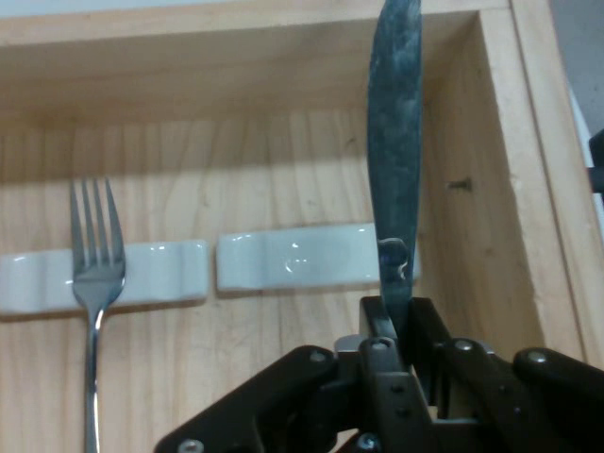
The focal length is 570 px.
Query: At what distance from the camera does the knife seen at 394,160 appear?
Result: Looks like 16.9 cm.
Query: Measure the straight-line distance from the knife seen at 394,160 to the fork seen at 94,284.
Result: I'd say 20.4 cm.
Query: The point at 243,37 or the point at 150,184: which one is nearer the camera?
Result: The point at 243,37 is closer to the camera.
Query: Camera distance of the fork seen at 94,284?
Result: Around 31.0 cm.
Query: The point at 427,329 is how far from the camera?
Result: About 15.2 cm.
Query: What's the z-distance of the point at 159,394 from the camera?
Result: Maybe 30.6 cm.
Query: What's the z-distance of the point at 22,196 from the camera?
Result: I'd say 33.6 cm.
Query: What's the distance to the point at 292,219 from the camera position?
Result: 33.4 cm from the camera.
